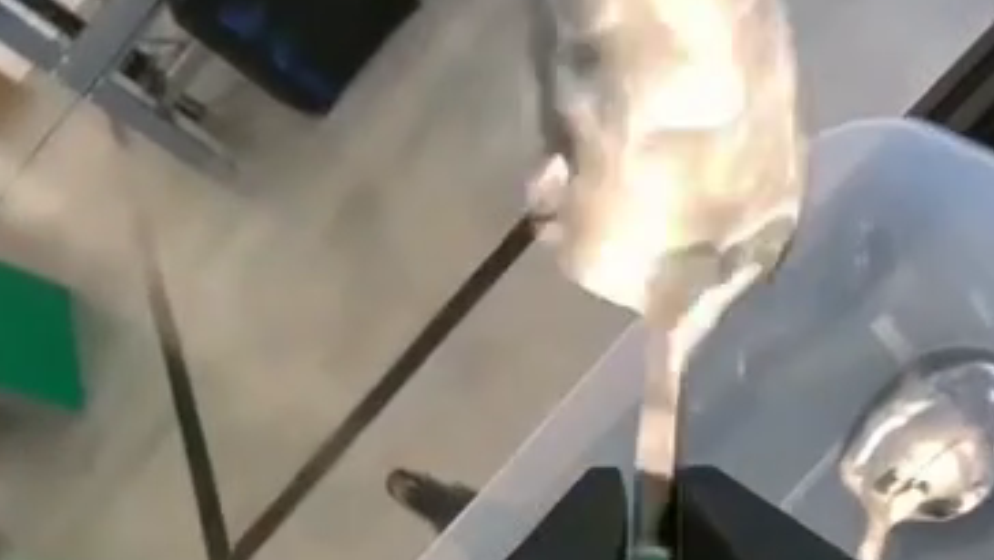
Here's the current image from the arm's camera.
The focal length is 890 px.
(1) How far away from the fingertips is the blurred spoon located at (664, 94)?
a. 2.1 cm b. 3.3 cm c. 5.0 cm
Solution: c
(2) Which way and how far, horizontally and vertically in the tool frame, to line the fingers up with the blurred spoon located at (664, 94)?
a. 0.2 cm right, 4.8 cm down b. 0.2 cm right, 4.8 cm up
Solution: b
